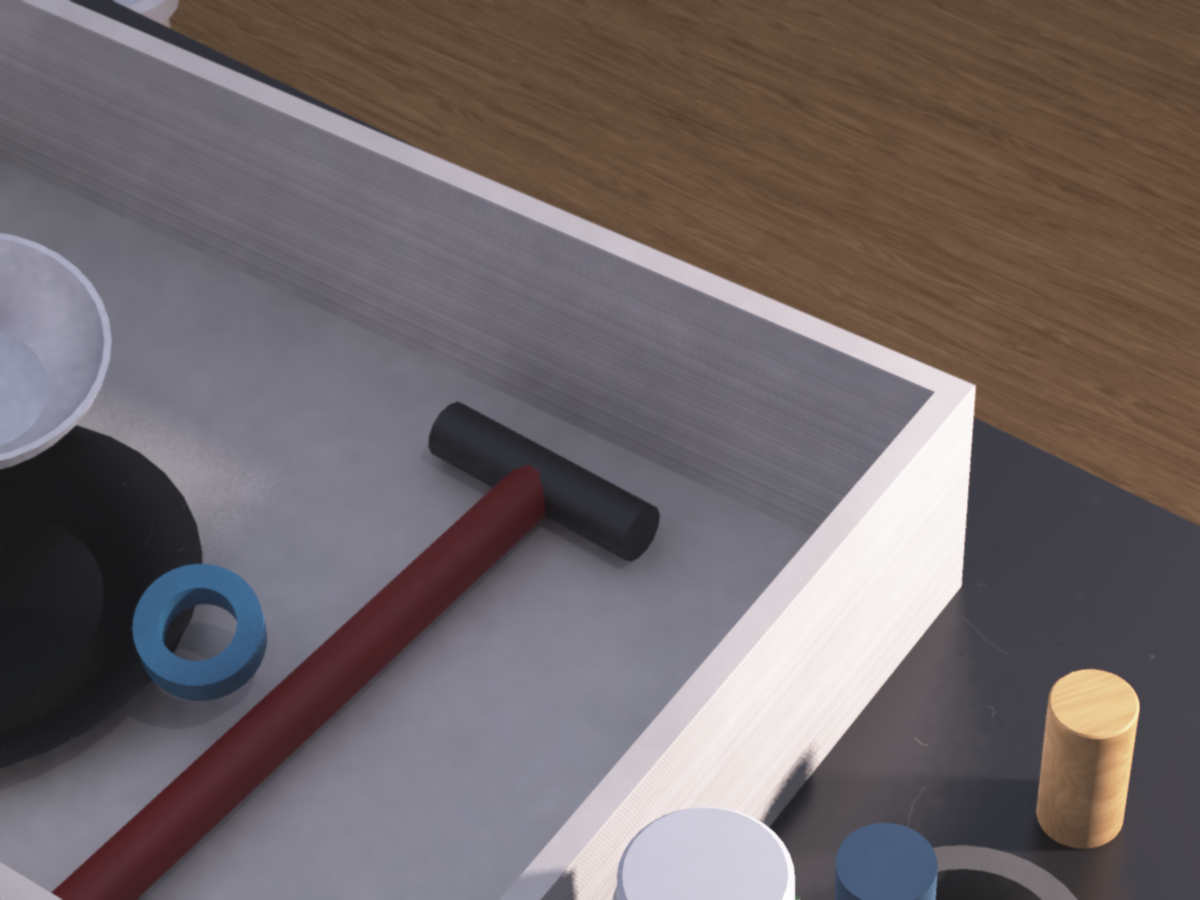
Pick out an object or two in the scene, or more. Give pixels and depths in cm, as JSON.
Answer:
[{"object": "hammer", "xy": [371, 638], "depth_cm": 118.2}]

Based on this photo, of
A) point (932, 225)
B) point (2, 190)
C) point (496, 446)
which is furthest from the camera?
point (932, 225)

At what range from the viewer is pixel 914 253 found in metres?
2.76

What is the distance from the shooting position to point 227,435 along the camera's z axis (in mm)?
1303

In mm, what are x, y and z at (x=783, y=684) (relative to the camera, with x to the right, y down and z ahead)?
(70, 90, 1088)

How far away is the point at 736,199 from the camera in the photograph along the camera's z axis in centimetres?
282.7

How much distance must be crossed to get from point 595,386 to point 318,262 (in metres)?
0.16

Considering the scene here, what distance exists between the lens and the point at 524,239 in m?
1.23

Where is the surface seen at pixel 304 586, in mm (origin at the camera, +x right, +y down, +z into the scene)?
(-128, 59, 1236)

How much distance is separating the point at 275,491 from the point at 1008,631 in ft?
1.09

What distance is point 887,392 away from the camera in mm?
1154

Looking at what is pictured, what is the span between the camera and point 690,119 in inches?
114.93

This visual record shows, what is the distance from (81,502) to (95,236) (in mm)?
192

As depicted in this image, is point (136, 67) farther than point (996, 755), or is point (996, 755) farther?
point (136, 67)

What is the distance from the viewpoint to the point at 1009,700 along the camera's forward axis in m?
1.18

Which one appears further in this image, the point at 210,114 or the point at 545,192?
the point at 545,192

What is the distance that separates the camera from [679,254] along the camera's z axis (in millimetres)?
2773

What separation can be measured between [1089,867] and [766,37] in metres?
1.99
